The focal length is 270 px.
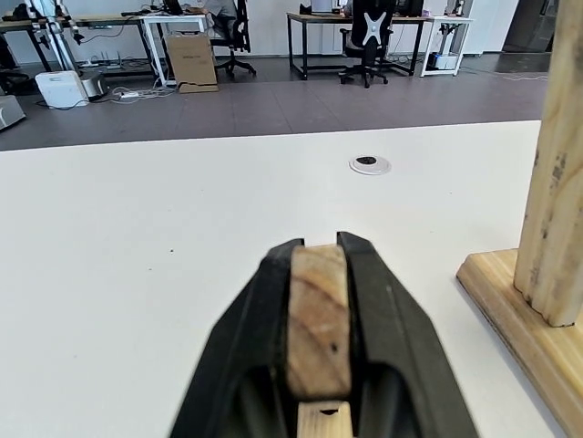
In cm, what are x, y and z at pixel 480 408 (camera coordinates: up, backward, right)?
(-9.6, -15.1, 9.4)

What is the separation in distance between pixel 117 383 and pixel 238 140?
12.85 inches

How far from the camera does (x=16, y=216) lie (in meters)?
0.263

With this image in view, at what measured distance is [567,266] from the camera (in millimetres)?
132

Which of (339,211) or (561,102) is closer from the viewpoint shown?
(561,102)

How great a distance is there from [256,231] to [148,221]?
10.6cm

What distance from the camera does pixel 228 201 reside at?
0.290 metres

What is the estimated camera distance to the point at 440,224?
0.267 m

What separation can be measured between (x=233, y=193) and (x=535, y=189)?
0.253 meters

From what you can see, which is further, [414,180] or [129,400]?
[414,180]

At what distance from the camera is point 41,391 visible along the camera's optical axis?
0.153 m

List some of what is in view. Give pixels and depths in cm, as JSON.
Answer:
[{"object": "short wooden bar", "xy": [318, 320], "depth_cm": 6.1}]

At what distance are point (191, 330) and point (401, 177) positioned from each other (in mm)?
275

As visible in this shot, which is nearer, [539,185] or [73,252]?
[539,185]

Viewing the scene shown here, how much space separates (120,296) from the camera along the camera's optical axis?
20.1 cm

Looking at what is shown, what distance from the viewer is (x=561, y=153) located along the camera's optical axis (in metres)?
0.118

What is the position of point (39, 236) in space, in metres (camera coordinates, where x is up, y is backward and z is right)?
(-0.003, -0.244, -0.239)

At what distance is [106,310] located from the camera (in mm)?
192
